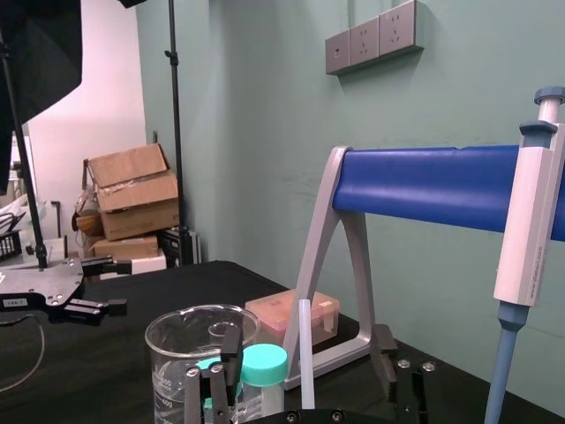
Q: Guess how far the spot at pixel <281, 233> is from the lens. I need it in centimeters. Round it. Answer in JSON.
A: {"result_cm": 122}
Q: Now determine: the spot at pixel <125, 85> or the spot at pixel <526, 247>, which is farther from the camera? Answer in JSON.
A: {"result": "spot at pixel <125, 85>"}
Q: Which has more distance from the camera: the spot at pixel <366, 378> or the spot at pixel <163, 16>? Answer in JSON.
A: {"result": "spot at pixel <163, 16>"}
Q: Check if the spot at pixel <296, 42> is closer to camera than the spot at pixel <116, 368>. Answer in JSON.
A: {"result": false}
